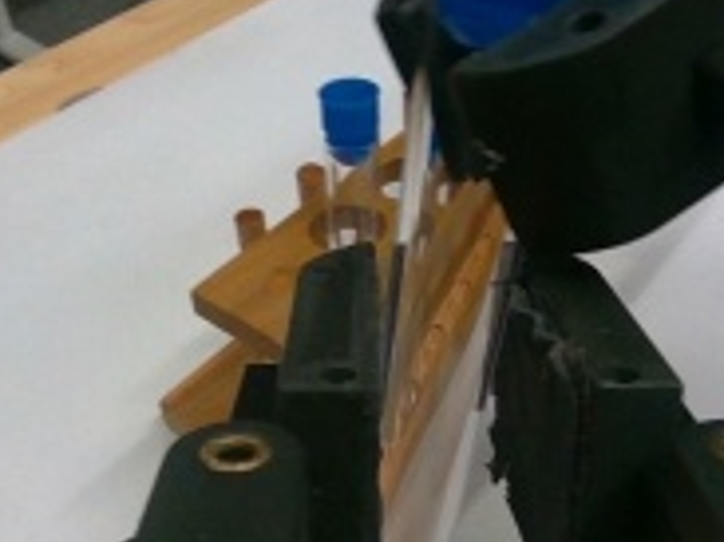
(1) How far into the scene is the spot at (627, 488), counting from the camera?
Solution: 3.0 inches
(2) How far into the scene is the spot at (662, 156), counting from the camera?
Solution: 3.1 inches
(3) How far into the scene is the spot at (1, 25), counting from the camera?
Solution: 69.6 inches
